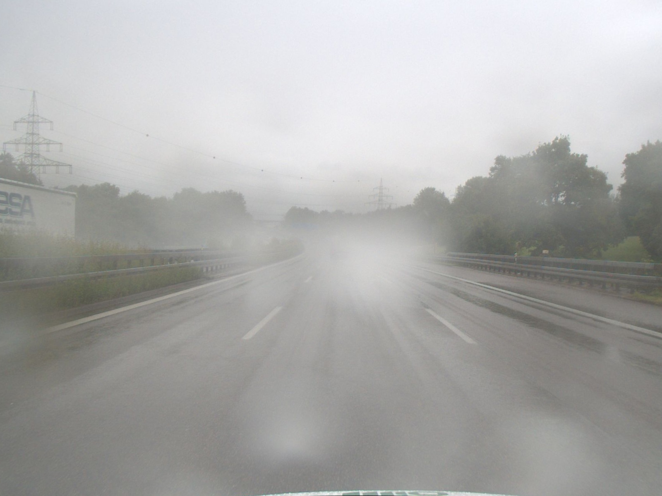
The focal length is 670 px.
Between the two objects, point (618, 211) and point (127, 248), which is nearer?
point (127, 248)

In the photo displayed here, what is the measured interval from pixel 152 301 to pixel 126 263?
2993 mm

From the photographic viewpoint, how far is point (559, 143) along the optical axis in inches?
2070

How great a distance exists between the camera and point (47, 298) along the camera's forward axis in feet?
47.3

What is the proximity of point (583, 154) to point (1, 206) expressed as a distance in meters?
40.5

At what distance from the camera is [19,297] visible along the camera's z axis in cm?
1320

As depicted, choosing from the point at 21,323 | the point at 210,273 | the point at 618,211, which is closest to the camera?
the point at 21,323

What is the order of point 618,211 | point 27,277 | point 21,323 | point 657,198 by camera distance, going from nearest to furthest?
point 21,323
point 27,277
point 618,211
point 657,198

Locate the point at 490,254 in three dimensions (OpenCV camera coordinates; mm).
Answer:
(14724, 570, 61199)

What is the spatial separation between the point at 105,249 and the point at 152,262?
8.85ft

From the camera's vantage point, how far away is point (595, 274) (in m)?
25.9

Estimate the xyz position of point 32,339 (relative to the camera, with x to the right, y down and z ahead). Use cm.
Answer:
(-489, 144, 1121)

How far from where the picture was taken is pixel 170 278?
2468 cm

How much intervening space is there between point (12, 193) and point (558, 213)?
3843 centimetres

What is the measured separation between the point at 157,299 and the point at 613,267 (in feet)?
59.9

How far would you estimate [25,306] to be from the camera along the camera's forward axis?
528 inches

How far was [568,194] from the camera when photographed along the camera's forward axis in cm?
5021

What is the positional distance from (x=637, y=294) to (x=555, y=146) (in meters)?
33.5

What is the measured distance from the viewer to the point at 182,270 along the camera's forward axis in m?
26.4

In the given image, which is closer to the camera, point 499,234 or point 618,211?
point 618,211

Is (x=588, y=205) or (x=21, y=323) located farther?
(x=588, y=205)

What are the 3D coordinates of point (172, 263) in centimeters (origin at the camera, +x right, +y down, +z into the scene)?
(-622, 56, 2658)

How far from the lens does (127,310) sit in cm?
1614
